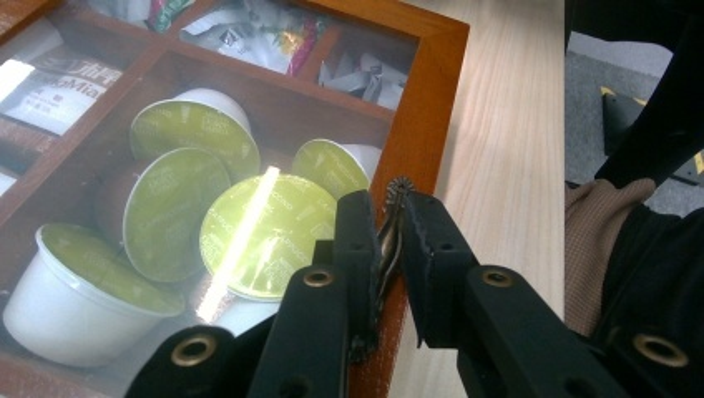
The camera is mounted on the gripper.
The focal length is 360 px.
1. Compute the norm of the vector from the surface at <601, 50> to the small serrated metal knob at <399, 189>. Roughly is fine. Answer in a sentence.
From the surface at <601, 50> to the small serrated metal knob at <399, 189> it is 181 cm.
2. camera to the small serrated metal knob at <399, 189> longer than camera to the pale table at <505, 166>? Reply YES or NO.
NO
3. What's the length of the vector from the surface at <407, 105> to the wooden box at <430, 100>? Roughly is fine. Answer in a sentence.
The surface at <407, 105> and the wooden box at <430, 100> sit about 1 cm from each other.
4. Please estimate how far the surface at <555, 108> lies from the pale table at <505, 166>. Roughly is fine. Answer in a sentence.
In the real scene, the surface at <555, 108> and the pale table at <505, 166> are separated by 8 cm, point to point.
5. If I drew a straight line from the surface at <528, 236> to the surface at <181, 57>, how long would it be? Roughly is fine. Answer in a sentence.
The segment joining the surface at <528, 236> and the surface at <181, 57> has a length of 20 cm.
